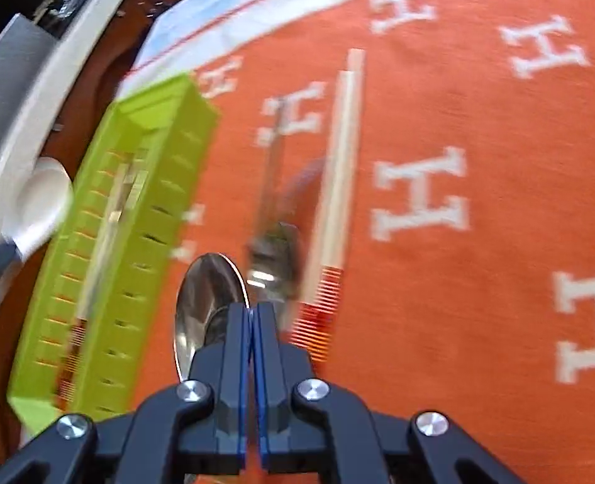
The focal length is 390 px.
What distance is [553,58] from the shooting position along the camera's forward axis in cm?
16.1

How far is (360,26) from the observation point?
0.814 feet

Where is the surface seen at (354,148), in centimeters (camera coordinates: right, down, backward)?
(3.3, -5.3, -21.4)

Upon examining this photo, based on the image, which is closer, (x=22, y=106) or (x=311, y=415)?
(x=311, y=415)

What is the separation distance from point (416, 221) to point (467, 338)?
0.201 feet

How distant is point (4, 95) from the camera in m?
0.375

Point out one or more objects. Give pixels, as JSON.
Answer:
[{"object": "metal spoon", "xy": [212, 296]}]

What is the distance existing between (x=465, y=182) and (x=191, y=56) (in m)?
0.324

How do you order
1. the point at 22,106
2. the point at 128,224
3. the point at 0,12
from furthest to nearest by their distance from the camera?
the point at 0,12
the point at 22,106
the point at 128,224

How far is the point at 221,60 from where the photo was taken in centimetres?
32.9

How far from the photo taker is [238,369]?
92 millimetres

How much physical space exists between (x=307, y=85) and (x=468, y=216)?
15.0cm

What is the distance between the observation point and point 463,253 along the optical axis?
163mm

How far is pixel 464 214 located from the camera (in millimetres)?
168

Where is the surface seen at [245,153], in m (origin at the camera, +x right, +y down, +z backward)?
(-0.036, -0.062, -0.263)

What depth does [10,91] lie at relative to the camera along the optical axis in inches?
15.08

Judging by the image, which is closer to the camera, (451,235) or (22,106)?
(451,235)

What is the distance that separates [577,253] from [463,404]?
7.9 centimetres
